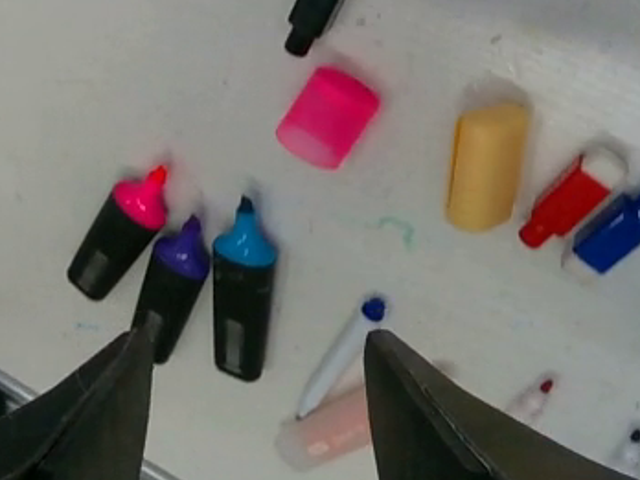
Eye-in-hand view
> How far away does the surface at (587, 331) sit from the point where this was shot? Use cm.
26.7 cm
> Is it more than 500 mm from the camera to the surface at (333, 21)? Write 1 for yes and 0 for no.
0
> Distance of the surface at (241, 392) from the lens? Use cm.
36.2 cm
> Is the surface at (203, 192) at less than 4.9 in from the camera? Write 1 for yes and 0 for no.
0
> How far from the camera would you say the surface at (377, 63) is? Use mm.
242 mm
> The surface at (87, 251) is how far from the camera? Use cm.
33.3 cm
